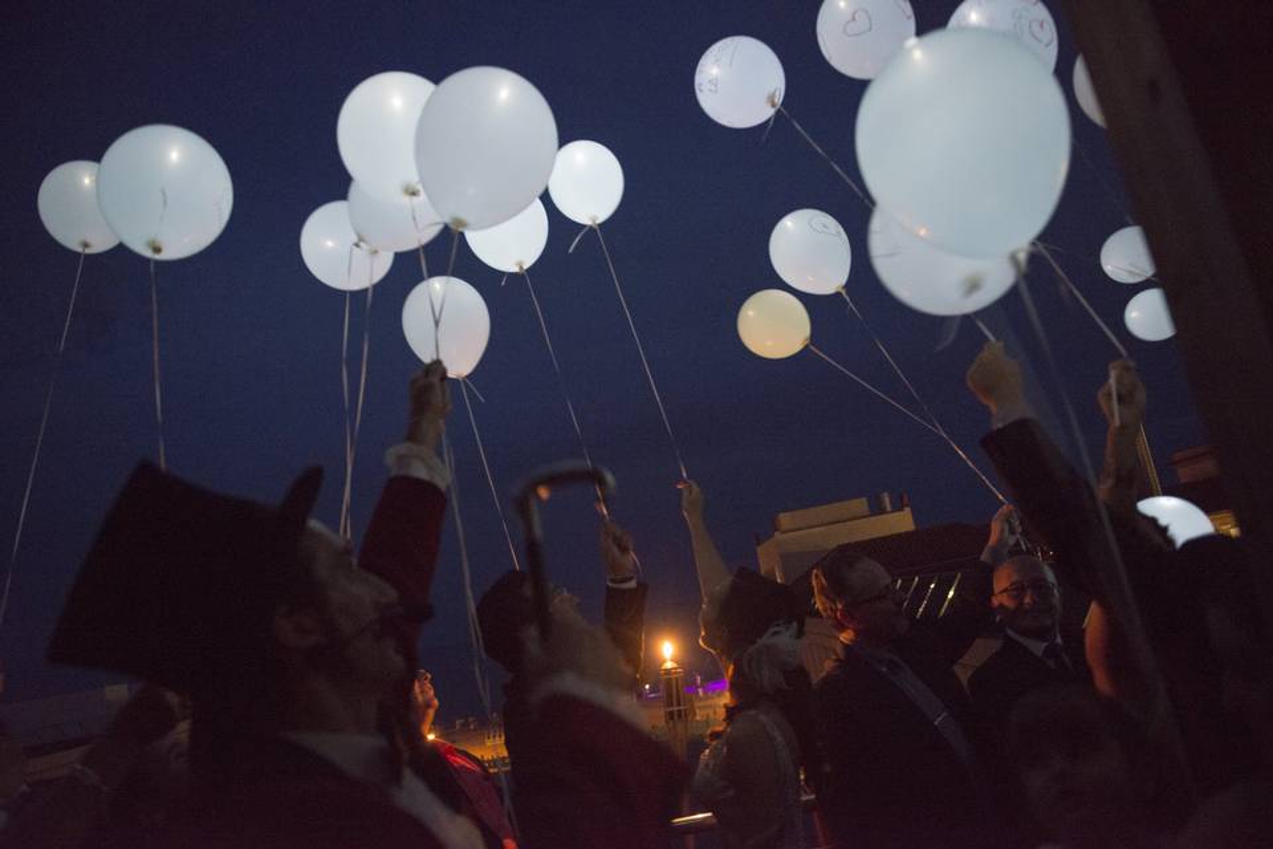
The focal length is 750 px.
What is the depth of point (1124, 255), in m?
3.996
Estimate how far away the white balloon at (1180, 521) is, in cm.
293.4
